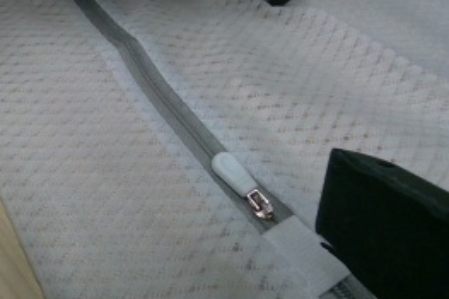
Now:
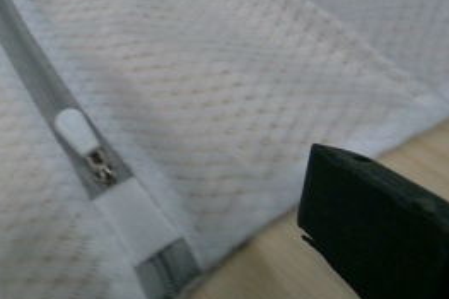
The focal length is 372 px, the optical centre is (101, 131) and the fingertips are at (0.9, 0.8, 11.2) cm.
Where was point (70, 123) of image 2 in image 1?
[229, 166]
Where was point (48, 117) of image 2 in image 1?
[201, 159]
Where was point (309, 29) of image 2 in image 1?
[418, 89]
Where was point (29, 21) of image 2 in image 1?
[164, 72]
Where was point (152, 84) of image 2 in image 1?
[287, 132]
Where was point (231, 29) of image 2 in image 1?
[346, 87]
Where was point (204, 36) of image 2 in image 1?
[323, 91]
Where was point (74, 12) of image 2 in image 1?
[202, 65]
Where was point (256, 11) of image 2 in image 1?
[362, 71]
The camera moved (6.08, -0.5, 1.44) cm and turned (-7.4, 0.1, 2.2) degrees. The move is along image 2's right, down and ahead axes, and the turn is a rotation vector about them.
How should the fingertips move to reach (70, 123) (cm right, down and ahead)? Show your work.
In image 1: (229, 166)
Lens distortion: small
Without the rotation = (229, 166) rotated by (7.4, -0.1, -2.2) degrees = (228, 113)
Shift in x = 228 - 70 = 158 px
Pixels from centre = 228 - 101 = 127 px
Depth = (focal length * move right - pixels from centre * move ahead) / shift = (372 * 6.08 - 127 * 1.44) / 158 = (2261.76 - 182.88) / 158 = 2078.88 / 158 = 13.2 cm
Right of the camera = (x - centre x) * depth / focal length = (70 - 101) * 13.2 / 372 = -1.1 cm
Down from the camera = (y - centre y) * depth / focal length = (123 - 131) * 13.2 / 372 = -0.3 cm
Offset = (right, down, depth) - fingertips = (-1.1, -0.3, 13.2) - (0.9, 0.8, 11.2) = (-2.0, -1.1, 2.0) cm
Between the fingers? no
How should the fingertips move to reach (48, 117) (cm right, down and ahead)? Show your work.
In image 1: (201, 159)
Lens distortion: small
Without the rotation = (201, 159) rotated by (7.4, -0.1, -2.2) degrees = (200, 107)
Shift in x = 200 - 48 = 152 px
Pixels from centre = 200 - 101 = 99 px
Depth = (focal length * move right - pixels from centre * move ahead) / shift = (372 * 6.08 - 99 * 1.44) / 152 = (2261.76 - 142.56) / 152 = 2119.2 / 152 = 13.9 cm
Right of the camera = (x - centre x) * depth / focal length = (48 - 101) * 13.9 / 372 = -2.0 cm
Down from the camera = (y - centre y) * depth / focal length = (117 - 131) * 13.9 / 372 = -0.5 cm
Offset = (right, down, depth) - fingertips = (-2.0, -0.5, 13.9) - (0.9, 0.8, 11.2) = (-2.9, -1.3, 2.7) cm
Between the fingers? no
